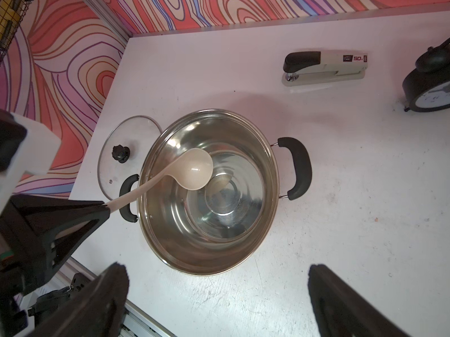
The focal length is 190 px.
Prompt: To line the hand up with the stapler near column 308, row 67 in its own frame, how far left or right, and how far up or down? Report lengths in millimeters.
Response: Right 168mm and up 88mm.

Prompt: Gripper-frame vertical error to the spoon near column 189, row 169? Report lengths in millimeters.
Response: Down 84mm.

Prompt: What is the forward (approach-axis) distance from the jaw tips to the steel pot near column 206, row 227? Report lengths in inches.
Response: 10.1in.

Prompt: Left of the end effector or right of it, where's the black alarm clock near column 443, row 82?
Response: Right.

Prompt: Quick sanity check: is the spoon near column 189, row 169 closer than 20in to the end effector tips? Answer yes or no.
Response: Yes.

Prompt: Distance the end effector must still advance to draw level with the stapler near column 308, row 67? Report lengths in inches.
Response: 13.9in.

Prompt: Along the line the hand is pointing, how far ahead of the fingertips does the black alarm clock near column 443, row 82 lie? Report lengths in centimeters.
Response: 22.4cm.

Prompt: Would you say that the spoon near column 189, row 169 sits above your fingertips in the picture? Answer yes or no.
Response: Yes.

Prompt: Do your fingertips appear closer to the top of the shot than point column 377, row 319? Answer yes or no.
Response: Yes.

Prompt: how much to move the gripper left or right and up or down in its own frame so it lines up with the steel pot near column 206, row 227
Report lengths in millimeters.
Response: Left 34mm and down 208mm.

